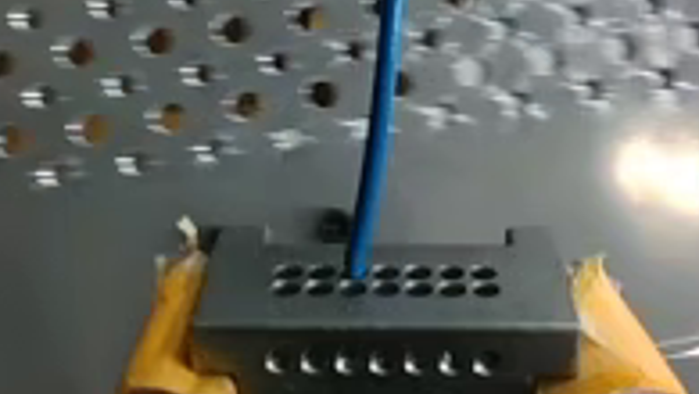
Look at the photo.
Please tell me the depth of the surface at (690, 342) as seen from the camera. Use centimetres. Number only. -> 28.4
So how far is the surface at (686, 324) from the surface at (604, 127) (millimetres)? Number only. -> 56
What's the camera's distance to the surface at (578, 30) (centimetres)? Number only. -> 28.0
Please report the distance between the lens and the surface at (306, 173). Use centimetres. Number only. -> 27.7
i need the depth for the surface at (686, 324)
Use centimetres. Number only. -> 28.4
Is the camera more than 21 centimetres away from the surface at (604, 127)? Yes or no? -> Yes.
